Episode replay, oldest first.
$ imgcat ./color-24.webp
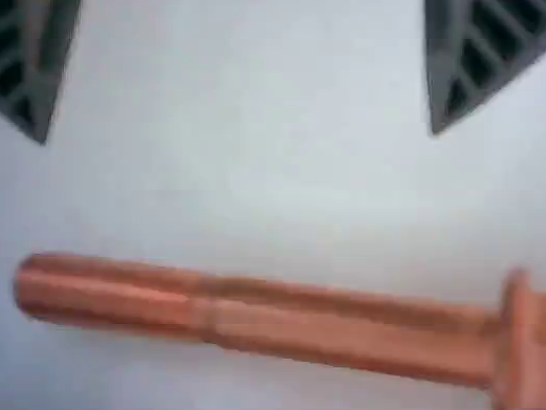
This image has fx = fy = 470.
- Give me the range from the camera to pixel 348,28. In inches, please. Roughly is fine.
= 6
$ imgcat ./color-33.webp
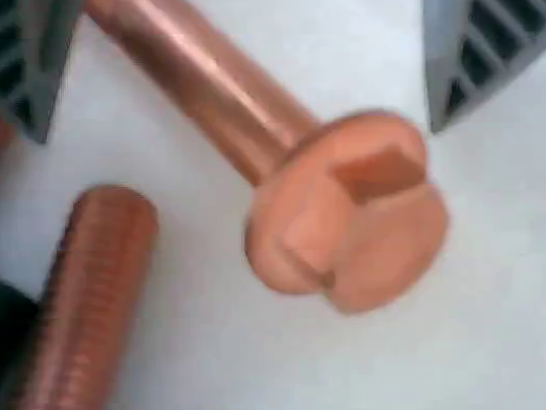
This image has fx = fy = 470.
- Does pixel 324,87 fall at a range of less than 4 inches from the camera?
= no
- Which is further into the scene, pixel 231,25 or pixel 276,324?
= pixel 276,324
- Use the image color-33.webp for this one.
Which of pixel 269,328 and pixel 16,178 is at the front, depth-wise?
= pixel 16,178
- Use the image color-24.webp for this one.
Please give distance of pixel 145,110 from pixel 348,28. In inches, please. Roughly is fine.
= 3
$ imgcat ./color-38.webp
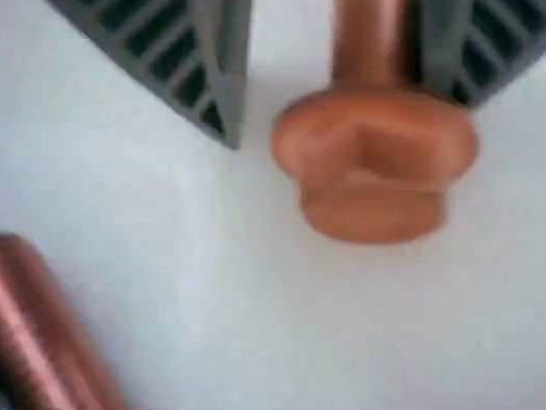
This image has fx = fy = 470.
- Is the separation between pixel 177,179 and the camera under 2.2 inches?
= no
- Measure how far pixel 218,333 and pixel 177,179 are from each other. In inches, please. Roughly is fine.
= 2
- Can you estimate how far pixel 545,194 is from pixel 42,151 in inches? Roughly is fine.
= 5
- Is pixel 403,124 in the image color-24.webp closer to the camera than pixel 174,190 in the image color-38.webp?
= no
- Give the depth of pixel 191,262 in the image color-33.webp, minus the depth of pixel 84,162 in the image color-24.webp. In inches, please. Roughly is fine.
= -1
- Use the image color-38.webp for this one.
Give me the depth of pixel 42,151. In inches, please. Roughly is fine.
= 5
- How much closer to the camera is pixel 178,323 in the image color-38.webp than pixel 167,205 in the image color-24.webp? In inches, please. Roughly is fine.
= 1
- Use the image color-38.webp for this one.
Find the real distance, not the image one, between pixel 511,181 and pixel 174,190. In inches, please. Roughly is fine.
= 4
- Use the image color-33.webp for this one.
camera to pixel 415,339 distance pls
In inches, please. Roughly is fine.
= 6
